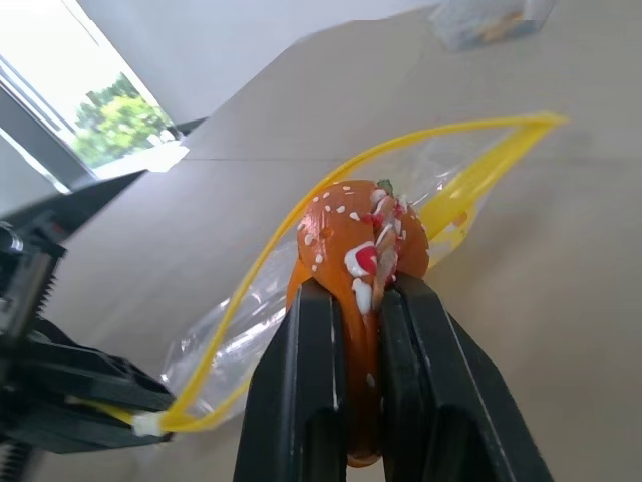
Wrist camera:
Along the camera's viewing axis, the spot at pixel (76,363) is 13.9 centimetres out.
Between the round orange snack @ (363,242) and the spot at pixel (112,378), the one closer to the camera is the round orange snack @ (363,242).
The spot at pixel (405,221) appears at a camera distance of 8.8 centimetres.
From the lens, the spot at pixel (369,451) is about 6.7 centimetres away.
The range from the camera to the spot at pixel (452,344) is 6.3 centimetres.
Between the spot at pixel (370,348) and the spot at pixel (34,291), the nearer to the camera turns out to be the spot at pixel (370,348).
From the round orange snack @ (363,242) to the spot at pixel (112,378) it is 11.2 centimetres.
